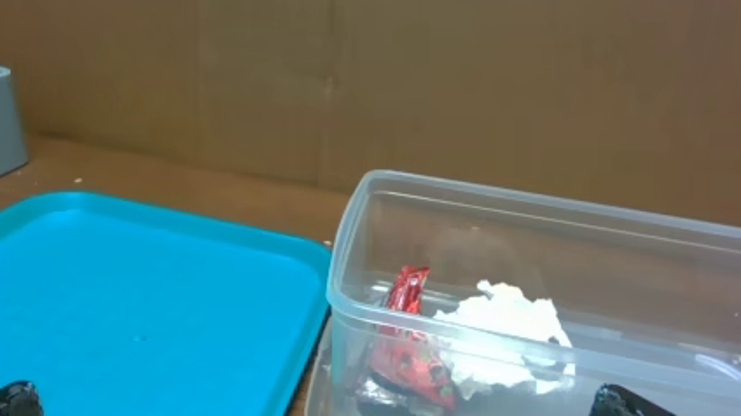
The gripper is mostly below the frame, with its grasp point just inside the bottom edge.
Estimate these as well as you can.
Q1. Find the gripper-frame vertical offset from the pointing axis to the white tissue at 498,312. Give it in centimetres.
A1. down: 15.2

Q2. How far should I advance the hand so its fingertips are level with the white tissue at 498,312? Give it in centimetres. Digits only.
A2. 24.6

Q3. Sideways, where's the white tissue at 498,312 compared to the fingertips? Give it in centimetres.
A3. right: 12.3

